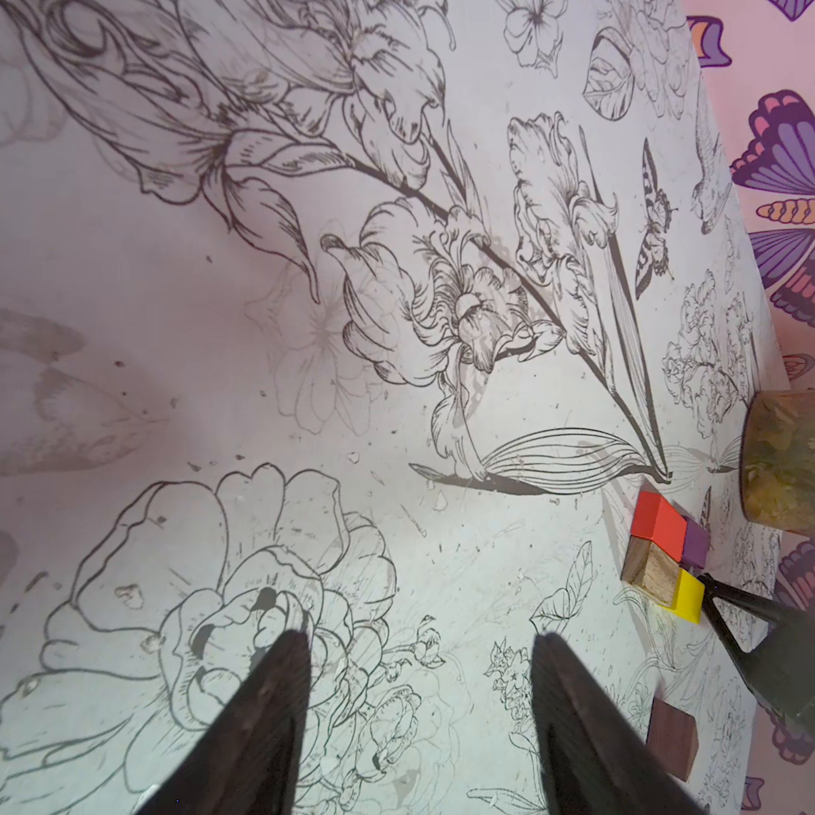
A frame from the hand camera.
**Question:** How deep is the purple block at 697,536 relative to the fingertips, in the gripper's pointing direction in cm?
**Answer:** 21.8 centimeters

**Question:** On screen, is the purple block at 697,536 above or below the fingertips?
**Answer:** above

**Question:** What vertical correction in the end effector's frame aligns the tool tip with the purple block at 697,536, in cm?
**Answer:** down by 16.9 centimeters

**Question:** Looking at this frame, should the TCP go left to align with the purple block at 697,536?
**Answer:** no

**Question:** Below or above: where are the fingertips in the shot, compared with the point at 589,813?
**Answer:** above

